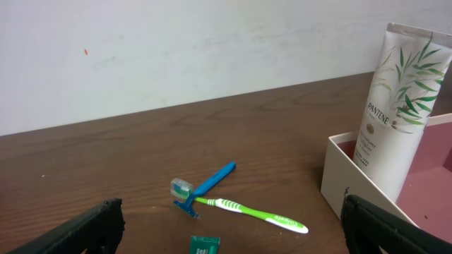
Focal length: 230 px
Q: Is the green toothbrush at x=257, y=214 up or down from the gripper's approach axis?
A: The gripper should go down.
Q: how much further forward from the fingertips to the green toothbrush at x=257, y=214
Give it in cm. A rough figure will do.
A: 14 centimetres in the pointing direction.
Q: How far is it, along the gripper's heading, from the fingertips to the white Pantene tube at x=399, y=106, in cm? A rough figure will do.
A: Approximately 10 centimetres.
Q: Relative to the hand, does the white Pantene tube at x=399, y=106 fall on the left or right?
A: right
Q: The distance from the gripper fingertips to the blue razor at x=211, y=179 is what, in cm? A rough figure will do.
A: Around 25 centimetres, I'd say.
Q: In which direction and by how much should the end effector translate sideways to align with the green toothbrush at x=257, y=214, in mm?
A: 37 millimetres right, roughly.
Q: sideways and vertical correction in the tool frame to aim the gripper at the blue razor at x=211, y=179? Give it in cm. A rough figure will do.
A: The gripper should go 2 centimetres left and 15 centimetres down.
